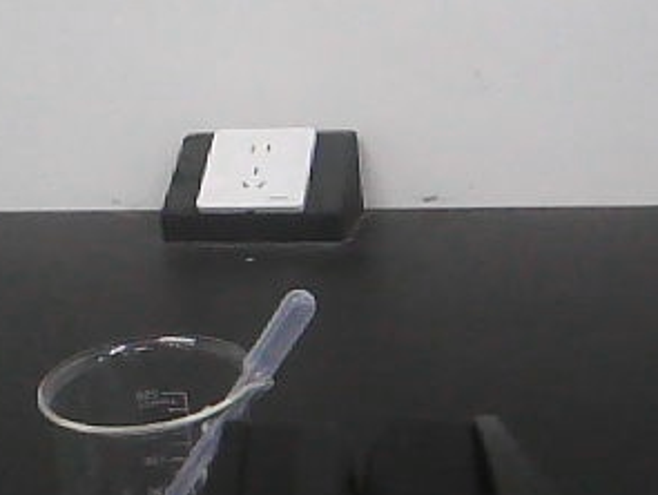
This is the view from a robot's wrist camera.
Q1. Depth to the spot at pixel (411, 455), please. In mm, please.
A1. 107 millimetres

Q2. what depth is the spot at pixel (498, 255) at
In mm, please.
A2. 772 millimetres

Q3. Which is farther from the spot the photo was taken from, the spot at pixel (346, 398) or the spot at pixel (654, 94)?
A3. The spot at pixel (654, 94)

